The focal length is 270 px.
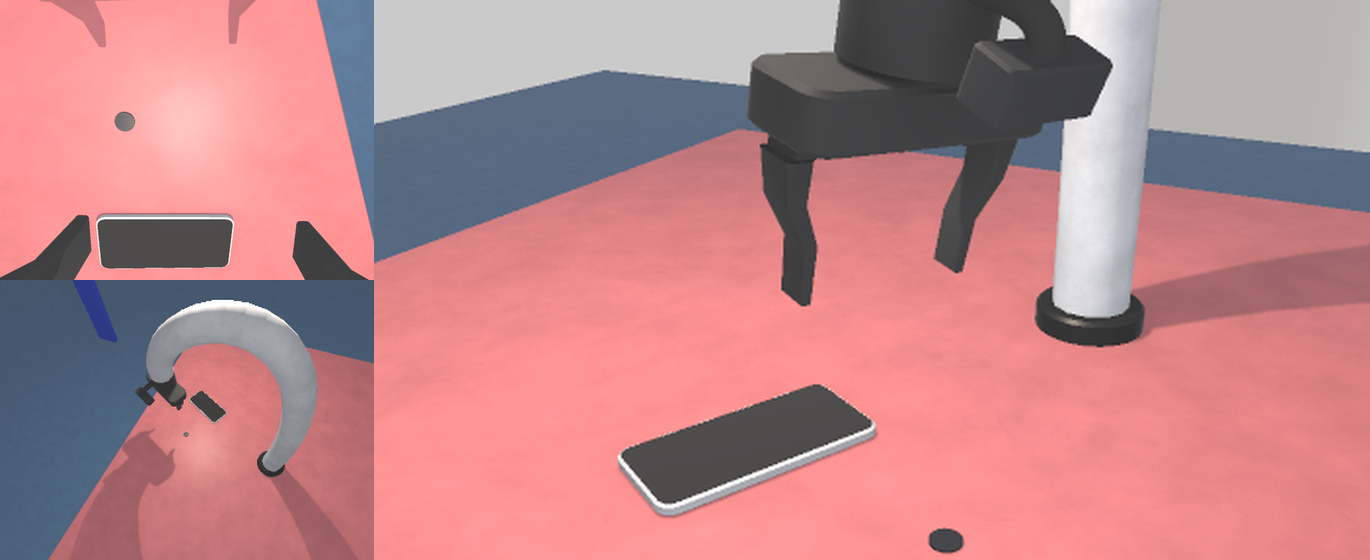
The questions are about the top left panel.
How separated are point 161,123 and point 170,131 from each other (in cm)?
1.3

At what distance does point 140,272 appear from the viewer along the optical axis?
35.2cm

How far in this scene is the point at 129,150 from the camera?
0.289m

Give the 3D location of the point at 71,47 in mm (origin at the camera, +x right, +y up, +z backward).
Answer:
(-104, 84, -249)

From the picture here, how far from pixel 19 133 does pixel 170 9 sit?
19.1cm

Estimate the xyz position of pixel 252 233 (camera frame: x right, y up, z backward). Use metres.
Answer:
(0.081, -0.115, -0.338)

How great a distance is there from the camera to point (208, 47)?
0.255m

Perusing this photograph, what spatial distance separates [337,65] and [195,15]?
1048 mm

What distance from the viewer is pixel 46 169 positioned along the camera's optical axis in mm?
293

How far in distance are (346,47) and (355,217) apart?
3.130ft

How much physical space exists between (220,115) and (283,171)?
0.098 meters

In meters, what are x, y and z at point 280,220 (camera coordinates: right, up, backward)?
(0.113, -0.097, -0.332)

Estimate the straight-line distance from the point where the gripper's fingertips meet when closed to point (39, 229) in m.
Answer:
0.279

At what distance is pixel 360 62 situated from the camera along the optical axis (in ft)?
3.580

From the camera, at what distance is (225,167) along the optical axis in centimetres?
30.2

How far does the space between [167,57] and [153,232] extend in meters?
0.196

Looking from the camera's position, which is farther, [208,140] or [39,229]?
[39,229]

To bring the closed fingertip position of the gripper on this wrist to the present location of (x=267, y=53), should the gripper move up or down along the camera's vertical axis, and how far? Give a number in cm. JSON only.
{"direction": "up", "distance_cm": 12.1}

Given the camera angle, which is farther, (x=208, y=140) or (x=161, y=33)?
(x=208, y=140)

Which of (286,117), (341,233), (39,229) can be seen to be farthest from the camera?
(341,233)

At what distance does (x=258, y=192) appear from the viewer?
31.6 cm

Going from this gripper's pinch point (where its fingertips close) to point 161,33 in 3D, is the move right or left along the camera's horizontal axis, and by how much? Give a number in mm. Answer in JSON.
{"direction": "left", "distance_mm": 25}

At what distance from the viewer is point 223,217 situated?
31.8cm

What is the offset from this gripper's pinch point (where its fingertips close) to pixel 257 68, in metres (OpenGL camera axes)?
(0.066, 0.108, -0.153)

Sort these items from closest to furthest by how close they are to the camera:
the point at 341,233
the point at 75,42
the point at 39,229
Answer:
the point at 75,42 < the point at 39,229 < the point at 341,233

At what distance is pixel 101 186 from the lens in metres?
0.303

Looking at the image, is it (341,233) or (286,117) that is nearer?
(286,117)
